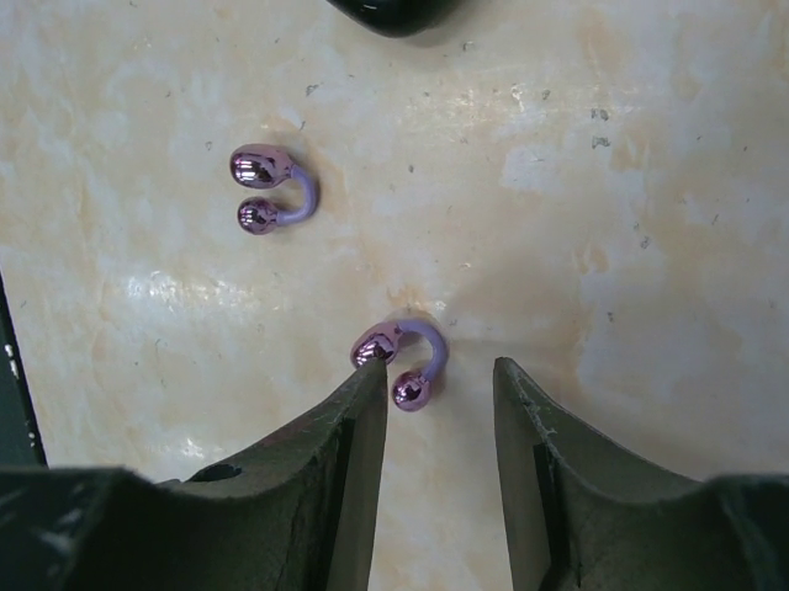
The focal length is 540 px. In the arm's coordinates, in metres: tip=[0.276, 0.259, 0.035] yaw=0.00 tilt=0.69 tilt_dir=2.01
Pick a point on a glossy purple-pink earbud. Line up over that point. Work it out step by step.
Glossy purple-pink earbud: at (375, 345)
Where the gripper would land: (461, 350)
Offset right in the image: about -0.026 m
Offset up in the image: about 0.001 m
Image right, in the arm's axes = (cos(yaw), sin(yaw)) = (cos(0.00), sin(0.00)) = (1.000, 0.000)
Image up, in the arm's axes = (-sin(yaw), cos(yaw)) = (0.000, 1.000)
Move = offset right * image right + offset up * image up = -0.026 * (1.000, 0.000) + 0.001 * (0.000, 1.000) = (-0.026, 0.001) m
Goal = tip + move = (0.276, 0.259) + (-0.026, 0.001) = (0.250, 0.260) m
Distance to move = sqrt((-0.026)^2 + 0.001^2) = 0.026 m
Lined up before moving (within 0.02 m)? 0.026 >= 0.02, so no
